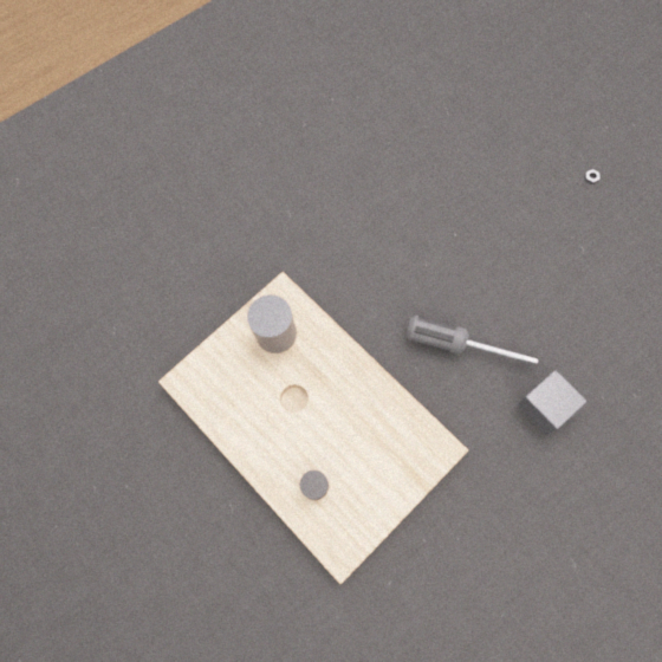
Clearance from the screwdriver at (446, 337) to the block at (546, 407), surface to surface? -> 1.1 cm
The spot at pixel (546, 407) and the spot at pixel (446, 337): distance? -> 8.3 cm
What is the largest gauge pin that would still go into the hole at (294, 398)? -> 2.1 cm
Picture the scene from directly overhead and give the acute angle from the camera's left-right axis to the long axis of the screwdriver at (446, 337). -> 17°
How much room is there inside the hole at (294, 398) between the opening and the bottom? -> 1.0 cm
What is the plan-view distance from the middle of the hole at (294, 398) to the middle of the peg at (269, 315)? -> 5.1 cm
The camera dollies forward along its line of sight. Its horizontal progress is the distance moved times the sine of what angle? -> 19°
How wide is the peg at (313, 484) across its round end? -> 1.9 cm
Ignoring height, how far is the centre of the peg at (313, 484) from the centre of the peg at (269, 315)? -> 11.4 cm
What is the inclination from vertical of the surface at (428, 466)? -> 90°
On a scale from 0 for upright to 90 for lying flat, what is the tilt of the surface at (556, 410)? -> 90°
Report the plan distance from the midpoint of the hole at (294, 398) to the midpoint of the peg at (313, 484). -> 6.3 cm
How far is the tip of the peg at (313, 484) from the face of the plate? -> 1.3 cm
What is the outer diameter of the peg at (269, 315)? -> 3.1 cm
